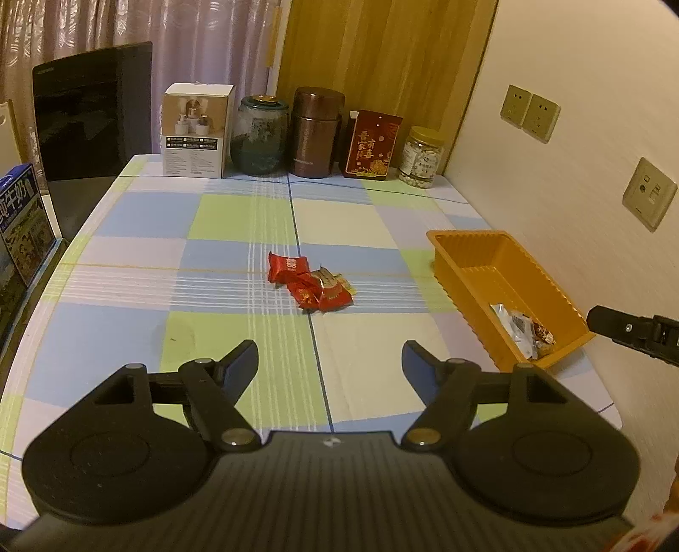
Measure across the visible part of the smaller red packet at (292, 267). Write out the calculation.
Actual span ≈ 5.7 cm
Edge pixels: (269, 267), (309, 267)
Apparent span = 309 - 269 = 40 px
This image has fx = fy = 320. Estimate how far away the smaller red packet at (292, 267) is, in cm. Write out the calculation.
Distance from the camera = focal length × actual span / apparent span = 320 × 5.7 / 40 = 45.6 cm
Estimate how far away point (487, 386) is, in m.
0.084
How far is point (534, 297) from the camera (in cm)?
47.4
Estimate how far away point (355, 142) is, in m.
0.666
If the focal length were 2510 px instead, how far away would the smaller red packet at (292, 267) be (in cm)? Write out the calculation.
Distance from the camera = focal length × actual span / apparent span = 2510 × 5.7 / 40 = 357.7 cm
